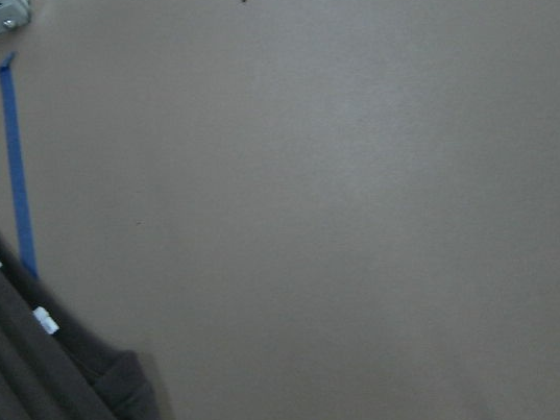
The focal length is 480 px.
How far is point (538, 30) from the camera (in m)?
0.297
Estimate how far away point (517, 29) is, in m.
0.300
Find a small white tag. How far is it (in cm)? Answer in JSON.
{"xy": [42, 315], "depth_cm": 28.6}
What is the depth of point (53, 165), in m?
0.325
